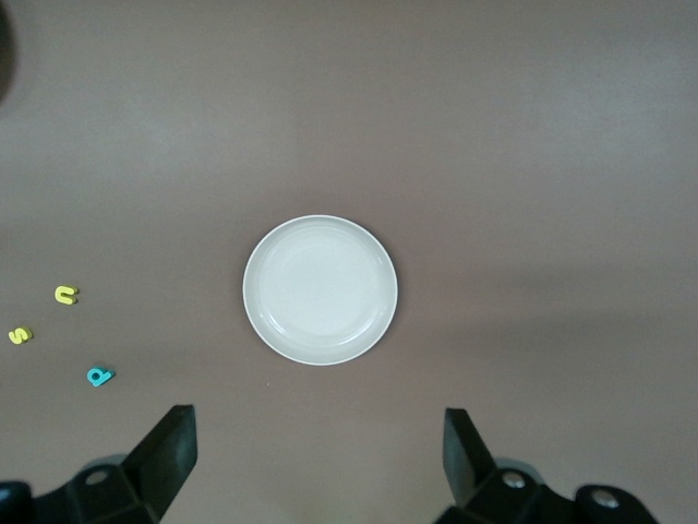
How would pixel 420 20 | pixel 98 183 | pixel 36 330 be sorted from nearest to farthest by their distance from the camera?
pixel 420 20 < pixel 98 183 < pixel 36 330

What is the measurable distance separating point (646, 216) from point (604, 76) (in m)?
0.185

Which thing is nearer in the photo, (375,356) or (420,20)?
(420,20)

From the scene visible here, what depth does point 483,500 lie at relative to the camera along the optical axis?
0.321 feet

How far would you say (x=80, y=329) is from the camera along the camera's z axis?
1.904ft

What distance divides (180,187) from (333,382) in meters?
0.332

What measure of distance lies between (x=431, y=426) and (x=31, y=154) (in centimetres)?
64.7

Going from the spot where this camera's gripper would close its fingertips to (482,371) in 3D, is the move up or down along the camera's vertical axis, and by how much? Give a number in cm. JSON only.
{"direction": "down", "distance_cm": 8.9}

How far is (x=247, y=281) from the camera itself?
54.1 cm

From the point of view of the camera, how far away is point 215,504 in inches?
24.67

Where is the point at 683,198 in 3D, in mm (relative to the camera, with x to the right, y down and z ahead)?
(426, -84, 537)

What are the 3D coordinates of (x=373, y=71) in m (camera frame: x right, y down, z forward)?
(0.027, -0.236, 0.516)

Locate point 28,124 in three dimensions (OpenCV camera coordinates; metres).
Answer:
(-0.412, -0.177, 0.533)

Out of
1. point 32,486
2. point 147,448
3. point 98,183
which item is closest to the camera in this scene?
point 147,448

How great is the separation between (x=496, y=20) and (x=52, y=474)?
873mm

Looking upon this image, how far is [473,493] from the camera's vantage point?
0.105m

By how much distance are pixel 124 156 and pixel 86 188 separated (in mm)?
68

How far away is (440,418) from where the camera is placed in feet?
1.951

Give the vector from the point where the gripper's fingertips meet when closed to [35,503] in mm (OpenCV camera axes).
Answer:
(-67, -1, -60)

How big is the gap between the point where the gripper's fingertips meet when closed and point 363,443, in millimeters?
484

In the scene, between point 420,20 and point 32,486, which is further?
point 32,486

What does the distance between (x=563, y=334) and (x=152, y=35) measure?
0.654 meters

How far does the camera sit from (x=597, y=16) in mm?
501

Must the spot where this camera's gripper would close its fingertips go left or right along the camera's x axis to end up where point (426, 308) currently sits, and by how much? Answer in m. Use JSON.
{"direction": "right", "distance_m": 0.112}

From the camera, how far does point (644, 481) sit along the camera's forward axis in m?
0.605

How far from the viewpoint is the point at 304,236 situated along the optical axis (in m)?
0.547

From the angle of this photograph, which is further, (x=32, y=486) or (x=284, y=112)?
(x=32, y=486)
